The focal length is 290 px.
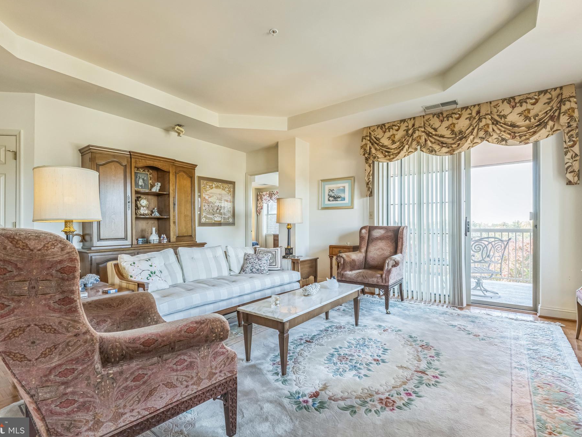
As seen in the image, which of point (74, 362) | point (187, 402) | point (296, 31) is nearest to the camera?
point (74, 362)

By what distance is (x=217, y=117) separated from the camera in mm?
4410

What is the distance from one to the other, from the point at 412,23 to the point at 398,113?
1.49 m

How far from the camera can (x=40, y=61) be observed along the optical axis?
2.70 metres

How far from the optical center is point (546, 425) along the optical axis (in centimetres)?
153

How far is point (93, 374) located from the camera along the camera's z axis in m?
1.03

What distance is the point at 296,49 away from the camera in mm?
2827

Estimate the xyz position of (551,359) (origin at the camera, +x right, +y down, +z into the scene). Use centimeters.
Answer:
(203, 110, 227)

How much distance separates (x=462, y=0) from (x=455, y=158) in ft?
6.84

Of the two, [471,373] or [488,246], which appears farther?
[488,246]

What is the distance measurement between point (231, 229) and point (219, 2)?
3.94 m

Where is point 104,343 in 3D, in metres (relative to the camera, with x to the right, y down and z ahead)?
(-0.69, 0.46, 1.07)

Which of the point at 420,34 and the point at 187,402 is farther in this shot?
the point at 420,34

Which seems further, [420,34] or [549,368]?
[420,34]

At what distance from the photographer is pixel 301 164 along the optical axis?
510 cm

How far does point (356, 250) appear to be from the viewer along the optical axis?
4517 millimetres

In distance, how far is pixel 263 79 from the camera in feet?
11.2

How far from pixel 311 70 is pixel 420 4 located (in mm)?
1229

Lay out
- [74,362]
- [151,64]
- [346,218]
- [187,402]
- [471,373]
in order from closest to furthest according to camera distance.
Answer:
[74,362] → [187,402] → [471,373] → [151,64] → [346,218]

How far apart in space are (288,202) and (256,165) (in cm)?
157

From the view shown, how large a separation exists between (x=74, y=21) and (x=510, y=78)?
409 cm

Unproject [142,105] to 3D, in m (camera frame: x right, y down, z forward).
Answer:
(-1.83, -1.40, 3.58)

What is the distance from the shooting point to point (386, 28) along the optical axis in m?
2.55
